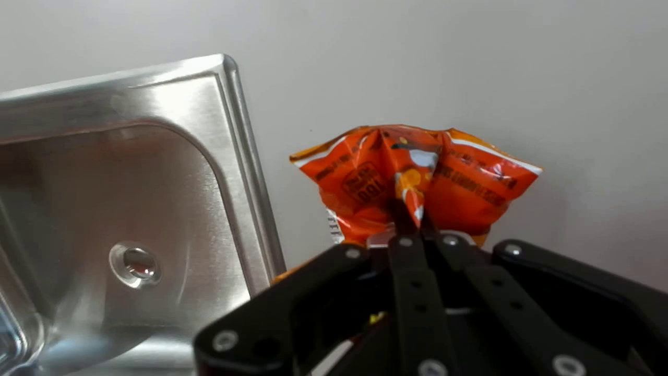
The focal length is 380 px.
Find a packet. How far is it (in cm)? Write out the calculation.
Position in the image: (455, 179)
Edges: (318, 185), (529, 185)
Span in the image = 529 - 318 = 211 px
Real span ≈ 8.4 cm
Depth = focal length * real span / span in the image = 380 * 8.4 / 211 = 15.1 cm
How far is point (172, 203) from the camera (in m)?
0.399
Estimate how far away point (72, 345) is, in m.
0.502
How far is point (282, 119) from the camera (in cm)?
24.2
